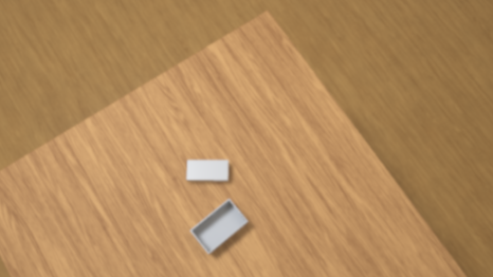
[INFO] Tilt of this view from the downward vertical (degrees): 16
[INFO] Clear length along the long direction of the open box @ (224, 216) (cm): 7.7
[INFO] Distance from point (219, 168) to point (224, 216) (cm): 8.0
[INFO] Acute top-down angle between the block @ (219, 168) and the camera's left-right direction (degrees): 1
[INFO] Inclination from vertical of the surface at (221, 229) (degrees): 90
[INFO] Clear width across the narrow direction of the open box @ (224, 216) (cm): 4.4
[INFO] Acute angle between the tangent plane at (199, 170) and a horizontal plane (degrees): 0
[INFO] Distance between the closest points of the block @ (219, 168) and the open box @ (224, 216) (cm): 3.3
